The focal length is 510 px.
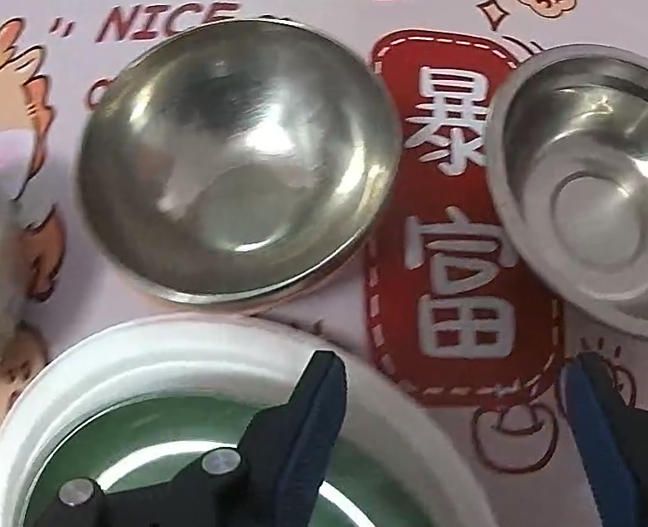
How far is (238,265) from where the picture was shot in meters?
0.18

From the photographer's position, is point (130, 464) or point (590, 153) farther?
point (590, 153)

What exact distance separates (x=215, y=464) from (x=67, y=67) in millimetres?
283

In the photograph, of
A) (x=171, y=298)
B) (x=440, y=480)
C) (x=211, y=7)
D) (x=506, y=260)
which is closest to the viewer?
(x=171, y=298)

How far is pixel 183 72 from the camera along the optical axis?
0.20 metres

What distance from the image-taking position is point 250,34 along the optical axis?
0.649 ft

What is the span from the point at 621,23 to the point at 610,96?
0.12 m

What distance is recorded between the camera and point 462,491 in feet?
0.58

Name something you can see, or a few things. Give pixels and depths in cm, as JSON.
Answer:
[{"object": "white plate", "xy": [62, 396], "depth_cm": 19.2}, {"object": "wide steel bowl", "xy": [629, 192], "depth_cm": 23.9}]

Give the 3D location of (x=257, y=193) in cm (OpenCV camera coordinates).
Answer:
(-2.8, -2.8, 20.9)

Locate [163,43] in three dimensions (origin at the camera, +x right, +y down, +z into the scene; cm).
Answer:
(-7.1, -8.8, 19.3)

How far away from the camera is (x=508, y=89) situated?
20.2 cm

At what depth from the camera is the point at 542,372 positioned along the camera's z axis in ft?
0.69

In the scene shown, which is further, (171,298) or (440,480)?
(440,480)

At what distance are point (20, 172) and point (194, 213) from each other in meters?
0.14

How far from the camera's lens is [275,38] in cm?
19.8

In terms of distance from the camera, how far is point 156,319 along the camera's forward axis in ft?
0.67

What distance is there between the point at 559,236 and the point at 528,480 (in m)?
0.12
